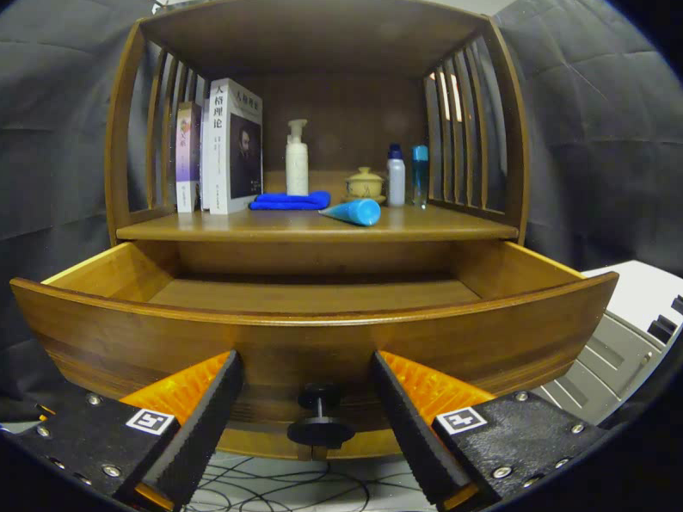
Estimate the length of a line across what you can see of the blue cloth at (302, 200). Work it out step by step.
True size ≈ 13.9 cm
Opposite edges: (254, 200), (329, 200)
Size in the image = 329 - 254 = 75 px
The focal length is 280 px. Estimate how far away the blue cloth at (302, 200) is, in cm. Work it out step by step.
Depth = focal length · true size / size in the image = 280 · 13.9 / 75 = 51.9 cm
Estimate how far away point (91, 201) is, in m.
0.759
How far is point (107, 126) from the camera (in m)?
0.277
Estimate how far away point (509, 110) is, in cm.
26.9
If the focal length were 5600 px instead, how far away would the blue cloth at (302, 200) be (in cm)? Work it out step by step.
Depth = focal length · true size / size in the image = 5600 · 13.9 / 75 = 1037.9 cm
